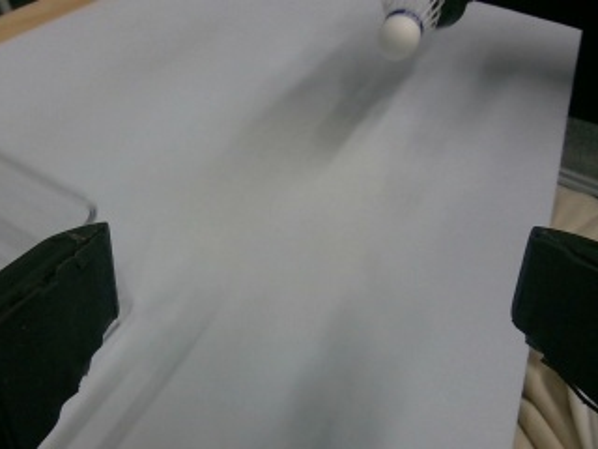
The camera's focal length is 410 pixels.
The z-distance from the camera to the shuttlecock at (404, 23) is 9.7 inches.
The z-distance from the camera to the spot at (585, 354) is 2.9 inches.
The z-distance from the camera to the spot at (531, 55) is 17.4 inches.
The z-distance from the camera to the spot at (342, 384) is 7.9 inches.
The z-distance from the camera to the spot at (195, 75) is 14.5 inches.
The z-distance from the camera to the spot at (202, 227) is 10.0 inches.
